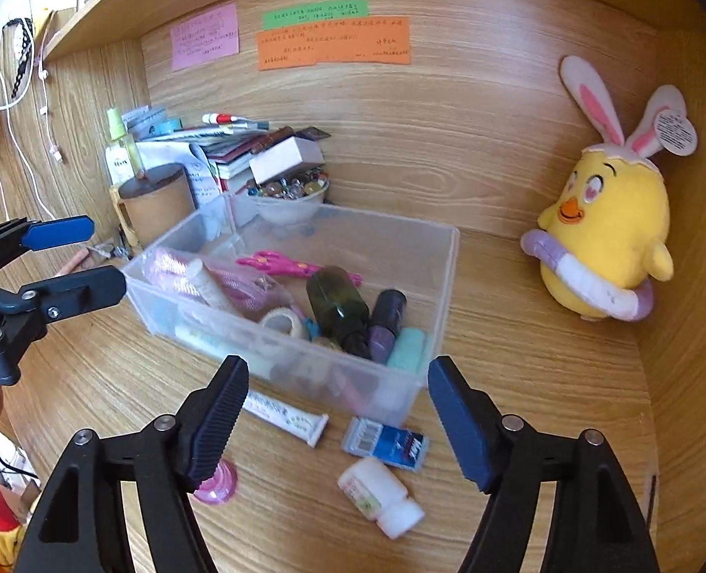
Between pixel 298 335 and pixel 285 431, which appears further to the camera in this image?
pixel 298 335

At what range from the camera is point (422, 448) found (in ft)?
0.583

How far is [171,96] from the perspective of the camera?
1.291ft

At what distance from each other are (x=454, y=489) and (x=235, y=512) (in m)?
0.141

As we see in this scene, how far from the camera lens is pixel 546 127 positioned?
10.76 inches

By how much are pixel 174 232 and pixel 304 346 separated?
19.5 centimetres

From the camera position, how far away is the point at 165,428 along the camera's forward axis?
0.211 feet

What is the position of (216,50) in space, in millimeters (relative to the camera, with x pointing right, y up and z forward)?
(-199, 355, 325)

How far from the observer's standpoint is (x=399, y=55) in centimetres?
28.2

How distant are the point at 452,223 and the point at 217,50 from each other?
433 millimetres

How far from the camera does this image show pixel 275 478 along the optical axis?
0.168 metres

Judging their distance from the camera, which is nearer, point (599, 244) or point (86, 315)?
point (599, 244)

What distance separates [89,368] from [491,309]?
1.355ft

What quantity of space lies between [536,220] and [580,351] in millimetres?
192

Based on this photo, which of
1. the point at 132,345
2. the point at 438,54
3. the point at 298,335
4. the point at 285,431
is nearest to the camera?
the point at 285,431

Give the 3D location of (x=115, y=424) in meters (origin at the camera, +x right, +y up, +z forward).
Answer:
(-0.197, -0.117, 0.180)

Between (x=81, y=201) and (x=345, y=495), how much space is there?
546mm

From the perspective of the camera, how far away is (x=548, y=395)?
0.204 meters

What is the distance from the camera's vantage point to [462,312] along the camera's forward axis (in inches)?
11.04

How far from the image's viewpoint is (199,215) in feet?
0.941

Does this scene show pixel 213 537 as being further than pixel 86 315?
No

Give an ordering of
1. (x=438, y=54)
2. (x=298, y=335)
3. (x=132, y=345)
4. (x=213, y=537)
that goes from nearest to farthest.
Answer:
(x=213, y=537)
(x=298, y=335)
(x=132, y=345)
(x=438, y=54)

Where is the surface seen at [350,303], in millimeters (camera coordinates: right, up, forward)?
(-2, -13, 233)
